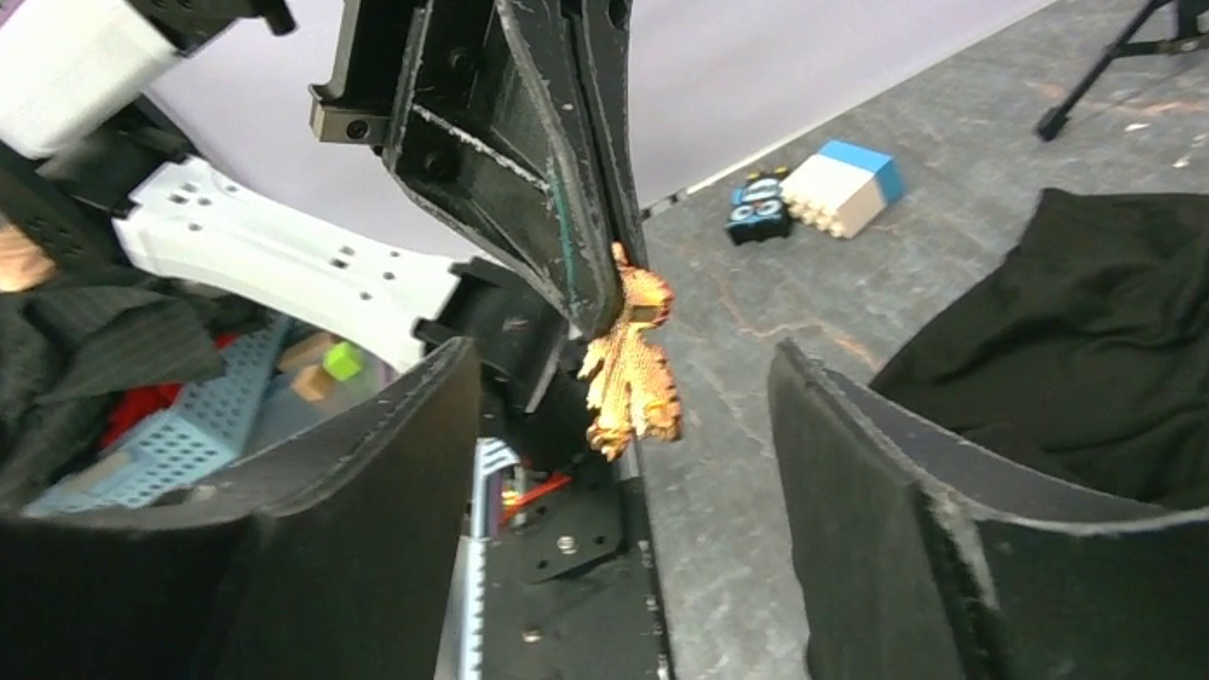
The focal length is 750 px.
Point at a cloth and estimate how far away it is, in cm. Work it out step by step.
Location: (19, 359)
Edges: (43, 284), (66, 463)
Size in the image = √((66 - 43)² + (463 - 284)²) = 180 px
Actual size ≈ 15.9 cm
Depth = focal length × actual size / size in the image = 750 × 15.9 / 180 = 66.2 cm
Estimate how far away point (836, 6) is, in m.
0.68
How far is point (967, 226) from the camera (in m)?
0.49
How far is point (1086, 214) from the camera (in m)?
0.43
